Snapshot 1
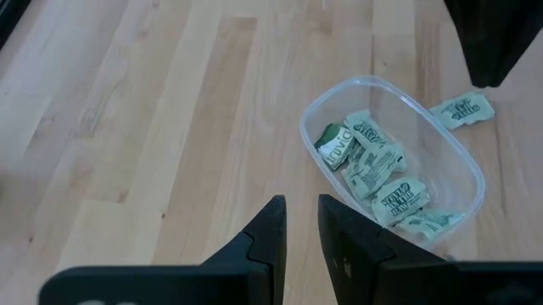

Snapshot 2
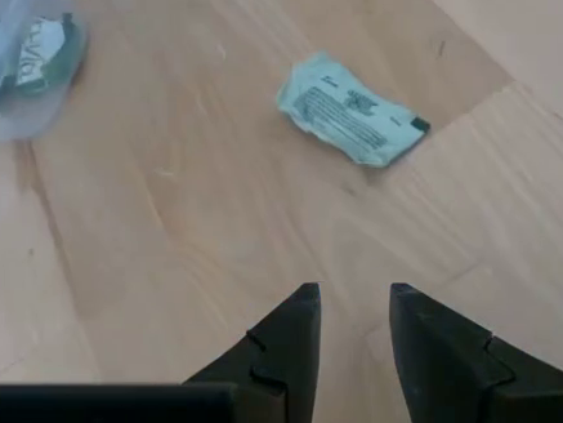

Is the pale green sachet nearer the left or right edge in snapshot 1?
Right
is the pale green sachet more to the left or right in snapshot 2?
Right
